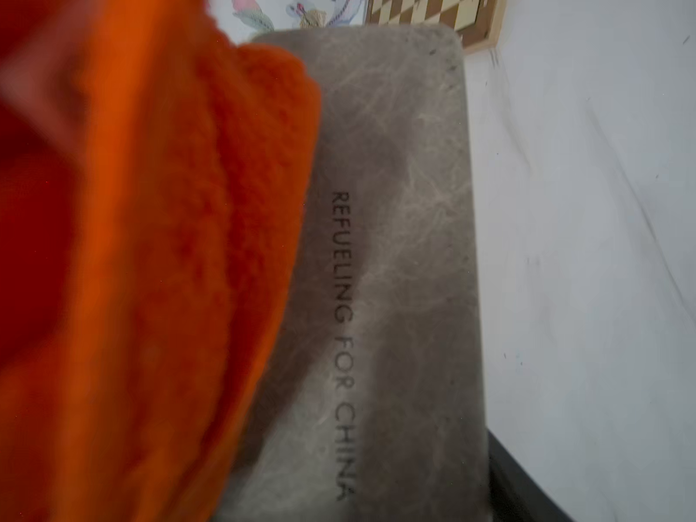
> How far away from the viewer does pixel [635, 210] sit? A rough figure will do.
19 centimeters
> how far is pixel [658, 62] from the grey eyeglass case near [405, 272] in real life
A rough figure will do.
24 centimeters
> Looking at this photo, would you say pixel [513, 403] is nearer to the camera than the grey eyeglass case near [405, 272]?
no
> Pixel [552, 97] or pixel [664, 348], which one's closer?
pixel [664, 348]
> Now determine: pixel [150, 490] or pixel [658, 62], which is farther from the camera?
pixel [658, 62]
